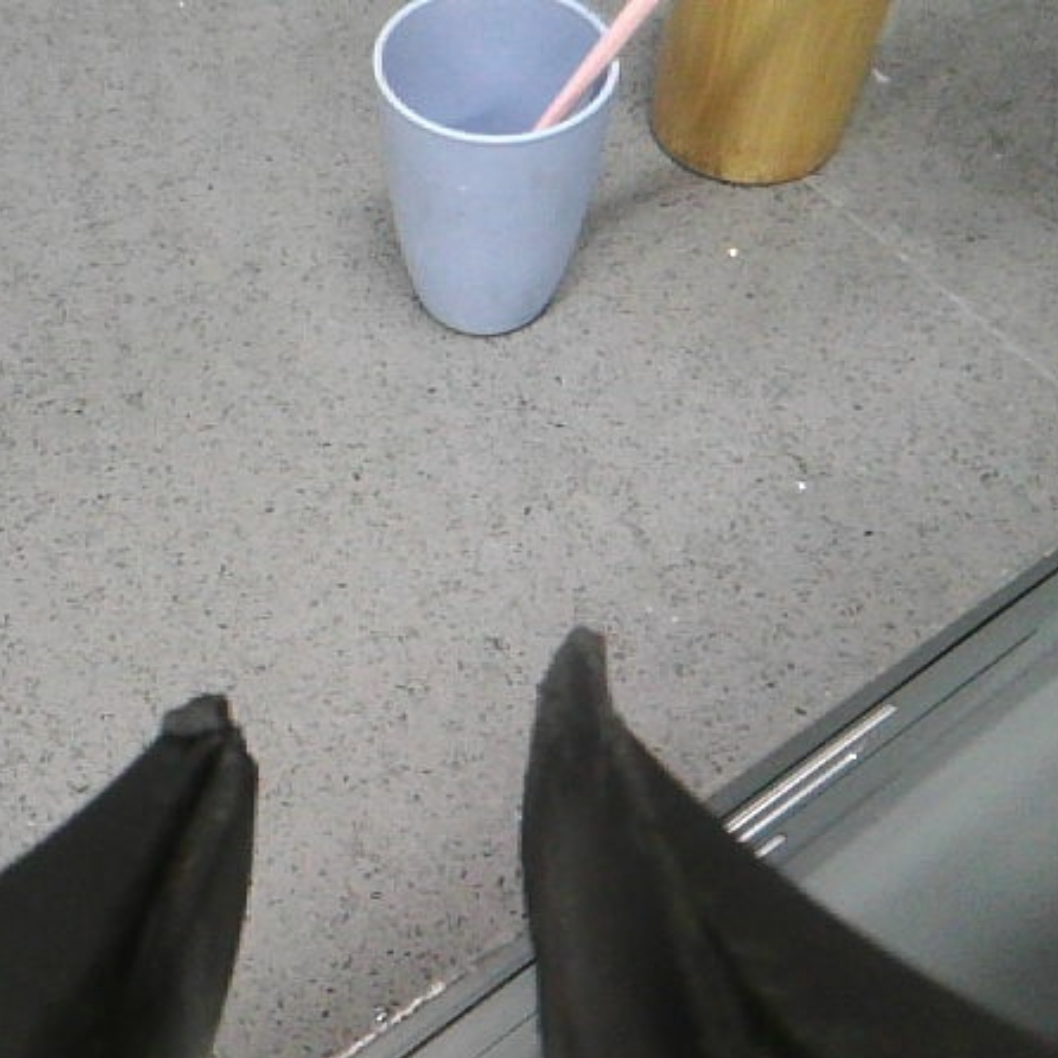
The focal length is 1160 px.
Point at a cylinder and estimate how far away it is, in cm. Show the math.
Pixel: (757, 77)
Edge pixels: (655, 92), (857, 92)
Apparent size = 857 - 655 = 202 px
Physical size ≈ 7.8 cm
Distance from the camera = focal length × physical size / apparent size = 1160 × 7.8 / 202 = 44.8 cm
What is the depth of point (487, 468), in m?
0.415
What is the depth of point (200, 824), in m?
0.098
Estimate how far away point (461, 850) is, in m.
0.343
